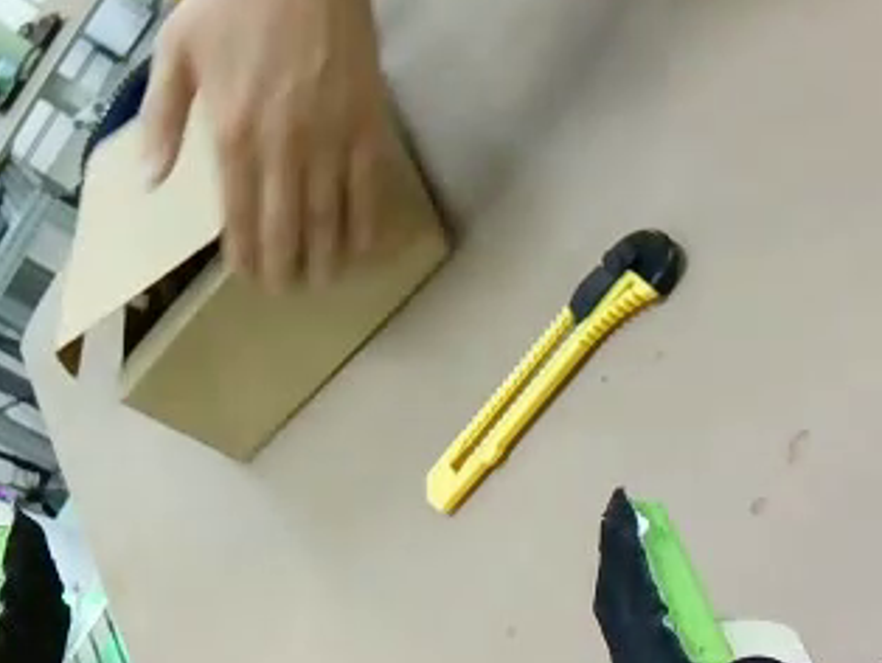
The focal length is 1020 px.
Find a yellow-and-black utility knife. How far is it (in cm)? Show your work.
Location: (549, 369)
Opposite edges: (424, 490), (671, 239)
Size in the image = √((671 - 424)² + (490 - 239)²) = 352 px
Physical size ≈ 14.8 cm
Depth = focal length · physical size / size in the image = 1020 · 14.8 / 352 = 42.9 cm
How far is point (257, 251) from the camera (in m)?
0.49
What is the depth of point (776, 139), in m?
0.37
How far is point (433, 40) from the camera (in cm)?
67.9
